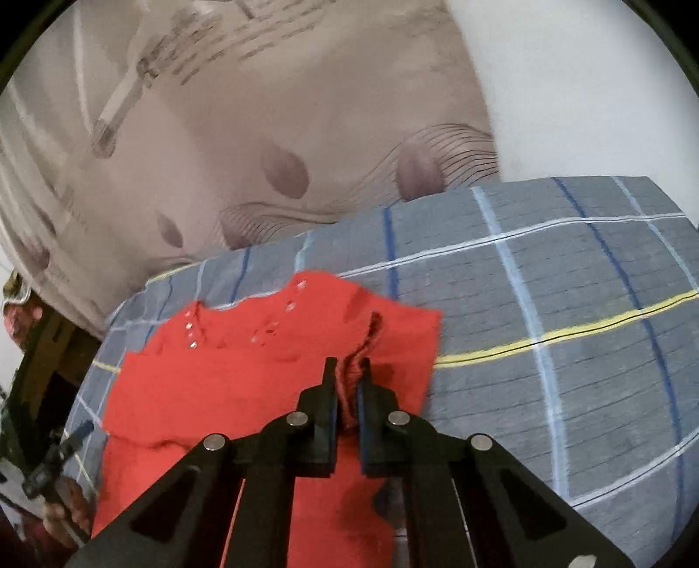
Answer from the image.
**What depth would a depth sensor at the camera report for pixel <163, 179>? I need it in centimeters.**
30.8 centimeters

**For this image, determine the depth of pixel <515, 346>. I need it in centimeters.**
15.2 centimeters

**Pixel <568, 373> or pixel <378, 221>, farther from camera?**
pixel <378, 221>

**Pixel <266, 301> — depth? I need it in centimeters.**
27.9 centimeters

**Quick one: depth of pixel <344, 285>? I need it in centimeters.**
22.9 centimeters

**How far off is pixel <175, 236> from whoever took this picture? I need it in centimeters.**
41.2 centimeters

